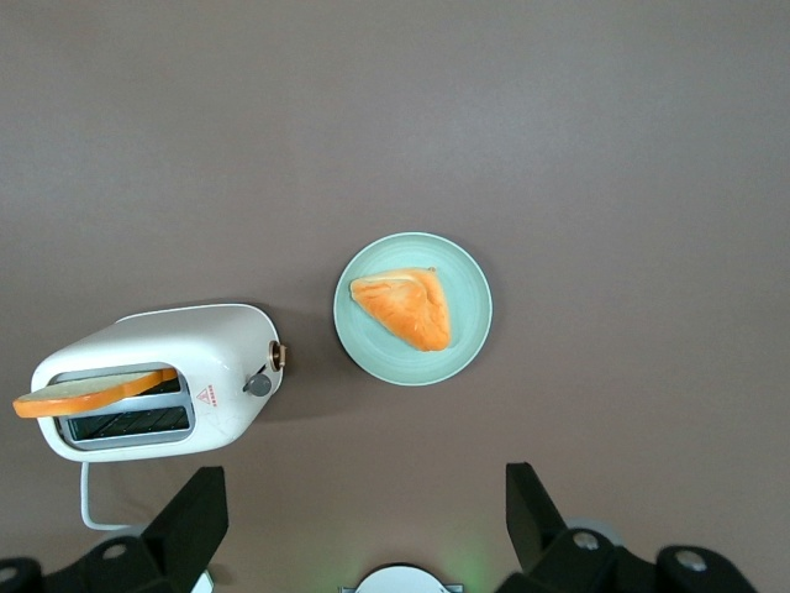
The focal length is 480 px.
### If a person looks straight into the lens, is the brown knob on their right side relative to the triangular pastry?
yes

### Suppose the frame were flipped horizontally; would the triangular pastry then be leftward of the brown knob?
yes

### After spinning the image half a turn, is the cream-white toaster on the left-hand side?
no

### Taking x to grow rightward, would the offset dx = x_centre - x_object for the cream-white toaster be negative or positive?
positive

